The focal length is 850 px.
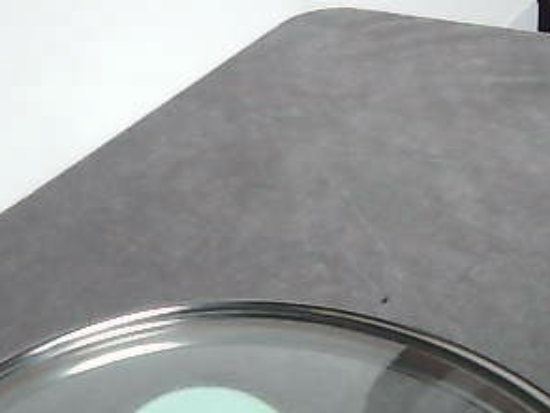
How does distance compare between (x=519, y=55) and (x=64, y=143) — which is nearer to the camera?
(x=64, y=143)

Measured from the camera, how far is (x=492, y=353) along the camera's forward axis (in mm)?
445

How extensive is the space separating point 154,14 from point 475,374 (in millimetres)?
564

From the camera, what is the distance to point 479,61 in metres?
0.73

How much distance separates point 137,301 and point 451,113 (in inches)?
11.52

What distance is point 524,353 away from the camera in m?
0.44

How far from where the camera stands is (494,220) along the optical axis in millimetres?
543

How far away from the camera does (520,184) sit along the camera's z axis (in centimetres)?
57.2

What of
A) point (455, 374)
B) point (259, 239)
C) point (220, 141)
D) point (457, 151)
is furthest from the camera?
point (220, 141)

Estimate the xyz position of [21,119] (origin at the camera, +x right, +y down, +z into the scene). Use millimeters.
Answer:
(-178, -62, 596)

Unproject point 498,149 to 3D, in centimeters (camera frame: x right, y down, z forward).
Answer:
(15.3, -3.9, 61.1)

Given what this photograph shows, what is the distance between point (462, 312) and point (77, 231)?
0.850ft

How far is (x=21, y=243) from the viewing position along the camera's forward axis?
565 mm

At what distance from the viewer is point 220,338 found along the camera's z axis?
0.576 feet

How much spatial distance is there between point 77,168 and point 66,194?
3.7 centimetres

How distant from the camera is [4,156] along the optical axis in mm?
592

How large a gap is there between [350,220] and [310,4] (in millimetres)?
372

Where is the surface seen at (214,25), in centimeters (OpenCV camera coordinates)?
(-5.3, -15.6, 75.1)

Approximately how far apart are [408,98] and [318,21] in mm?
183

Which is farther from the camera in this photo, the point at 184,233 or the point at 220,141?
the point at 220,141

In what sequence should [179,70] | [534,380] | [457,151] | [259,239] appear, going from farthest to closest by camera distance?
[179,70] > [457,151] > [259,239] > [534,380]

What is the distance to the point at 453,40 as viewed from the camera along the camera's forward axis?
767 millimetres

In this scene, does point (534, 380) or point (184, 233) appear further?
point (184, 233)
